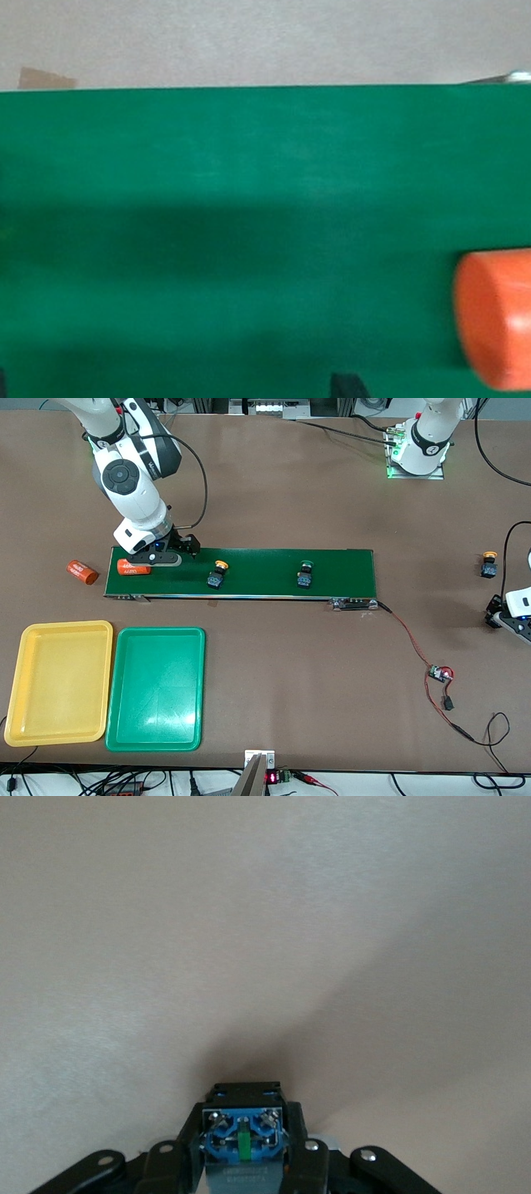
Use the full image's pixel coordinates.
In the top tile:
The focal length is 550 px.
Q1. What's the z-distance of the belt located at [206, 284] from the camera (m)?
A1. 0.210 m

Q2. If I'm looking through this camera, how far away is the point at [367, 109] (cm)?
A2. 20.3 cm

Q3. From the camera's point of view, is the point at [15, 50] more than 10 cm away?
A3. Yes

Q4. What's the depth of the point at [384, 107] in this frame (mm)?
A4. 203 mm

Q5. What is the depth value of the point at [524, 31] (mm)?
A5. 270 mm

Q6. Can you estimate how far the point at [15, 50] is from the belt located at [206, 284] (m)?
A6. 0.156 m

